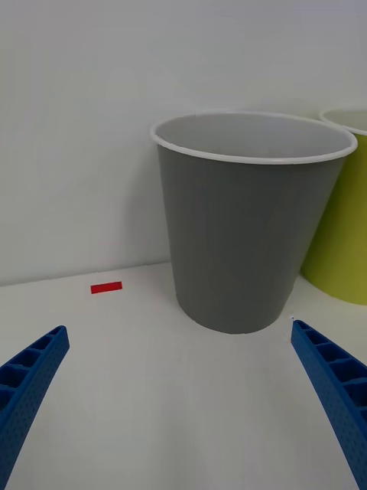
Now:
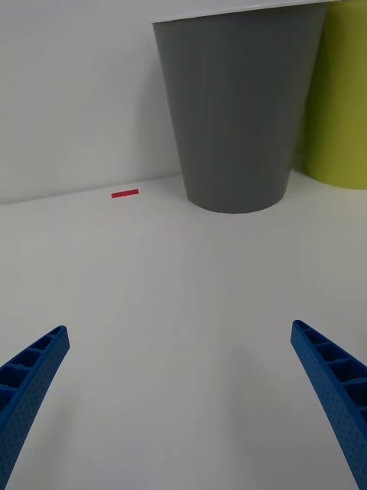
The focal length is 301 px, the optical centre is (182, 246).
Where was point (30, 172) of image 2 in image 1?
out of view
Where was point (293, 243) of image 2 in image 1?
[299, 392]
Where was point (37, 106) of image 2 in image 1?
[8, 193]
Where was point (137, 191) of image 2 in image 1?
[119, 285]
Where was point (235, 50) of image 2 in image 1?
[251, 195]
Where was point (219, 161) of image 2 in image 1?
[218, 287]
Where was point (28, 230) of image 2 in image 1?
out of view
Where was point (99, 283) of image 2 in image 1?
[70, 453]
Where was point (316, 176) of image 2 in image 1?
[314, 282]
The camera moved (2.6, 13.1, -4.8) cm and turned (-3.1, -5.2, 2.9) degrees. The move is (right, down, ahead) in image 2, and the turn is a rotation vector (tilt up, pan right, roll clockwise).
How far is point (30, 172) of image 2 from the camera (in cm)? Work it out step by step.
In image 1: out of view, so can't triangulate
Depth ≈ 50.0 cm
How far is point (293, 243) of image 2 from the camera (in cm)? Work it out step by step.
In image 1: (299, 392)
Lens distortion: small
Without the rotation = (299, 392) rotated by (3.1, 5.2, -2.9) degrees = (335, 371)
Shift in y = 371 − 243 = 128 px
Pixels from centre = 371 − 246 = 125 px
Depth = (focal length × move down − pixels from centre × move ahead) / shift = (301 × 13.1 − 125 × (-4.8)) / 128 = (3943.1 − (-600)) / 128 = 4543.1 / 128 = 35.5 cm
